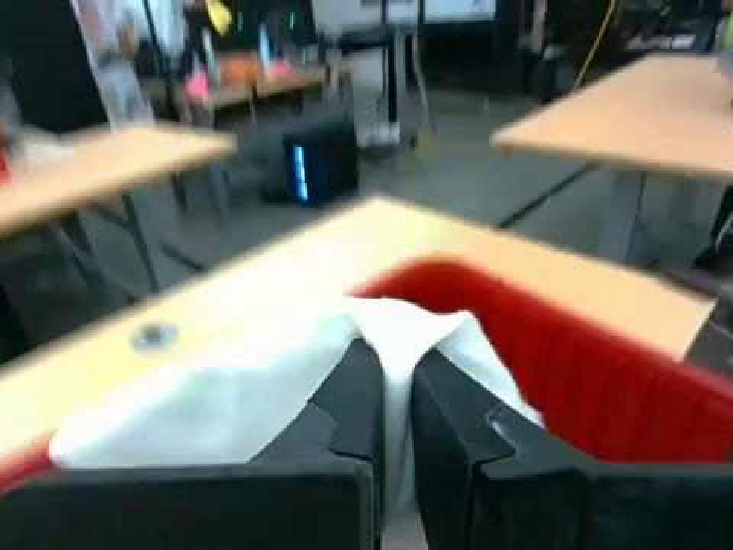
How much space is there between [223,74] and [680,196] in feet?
8.017

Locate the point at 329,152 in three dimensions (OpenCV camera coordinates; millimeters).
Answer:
(-228, -738, 2971)

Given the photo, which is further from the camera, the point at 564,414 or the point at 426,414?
the point at 564,414

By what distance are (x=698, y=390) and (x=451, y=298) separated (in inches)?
8.85

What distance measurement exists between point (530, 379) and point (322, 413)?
0.450m

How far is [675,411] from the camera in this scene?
1.259 feet

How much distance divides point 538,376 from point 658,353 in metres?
0.111

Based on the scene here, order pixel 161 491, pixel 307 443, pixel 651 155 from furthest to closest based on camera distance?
pixel 651 155 > pixel 307 443 > pixel 161 491

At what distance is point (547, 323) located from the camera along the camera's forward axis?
17.68 inches

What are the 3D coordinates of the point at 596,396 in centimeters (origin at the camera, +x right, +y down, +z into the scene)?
(19.8, 10.5, 43.3)

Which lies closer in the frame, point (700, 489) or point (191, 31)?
point (700, 489)

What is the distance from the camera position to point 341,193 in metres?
3.122

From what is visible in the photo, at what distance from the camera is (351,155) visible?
10.123 feet

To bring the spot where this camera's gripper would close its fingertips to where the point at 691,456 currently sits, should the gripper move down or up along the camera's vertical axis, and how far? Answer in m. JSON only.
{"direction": "down", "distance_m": 0.118}

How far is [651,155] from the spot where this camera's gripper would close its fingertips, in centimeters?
134.5

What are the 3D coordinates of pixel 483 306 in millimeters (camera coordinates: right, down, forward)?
(116, 31, 498)

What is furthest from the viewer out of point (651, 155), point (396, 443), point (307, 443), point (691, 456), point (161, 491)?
point (651, 155)

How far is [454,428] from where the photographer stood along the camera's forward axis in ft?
0.220

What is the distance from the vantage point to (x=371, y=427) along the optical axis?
0.067m

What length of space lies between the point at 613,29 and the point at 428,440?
386.8cm

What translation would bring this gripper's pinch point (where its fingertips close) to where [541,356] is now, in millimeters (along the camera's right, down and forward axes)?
(156, 56, 354)

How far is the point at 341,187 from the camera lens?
3.109m

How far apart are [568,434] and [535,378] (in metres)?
0.059

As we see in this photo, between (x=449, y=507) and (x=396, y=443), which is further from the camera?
(x=396, y=443)

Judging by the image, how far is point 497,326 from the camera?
0.495m

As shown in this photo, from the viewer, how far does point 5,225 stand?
1248 millimetres

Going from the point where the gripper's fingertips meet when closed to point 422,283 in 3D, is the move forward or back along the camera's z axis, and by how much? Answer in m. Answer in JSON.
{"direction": "forward", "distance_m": 0.403}
